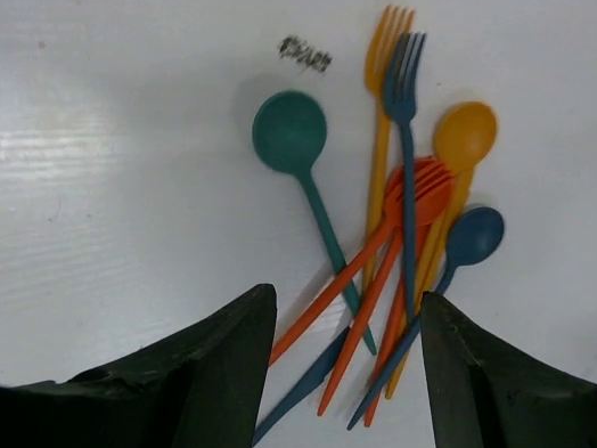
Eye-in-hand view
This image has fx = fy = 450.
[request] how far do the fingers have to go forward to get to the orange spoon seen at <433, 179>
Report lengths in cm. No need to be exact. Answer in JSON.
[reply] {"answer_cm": 12}
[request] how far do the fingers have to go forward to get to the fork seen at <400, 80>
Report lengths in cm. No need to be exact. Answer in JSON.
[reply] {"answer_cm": 15}
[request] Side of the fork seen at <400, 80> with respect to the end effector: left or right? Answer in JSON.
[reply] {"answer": "right"}
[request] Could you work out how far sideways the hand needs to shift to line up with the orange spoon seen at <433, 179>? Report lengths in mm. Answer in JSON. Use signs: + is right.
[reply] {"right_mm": 48}
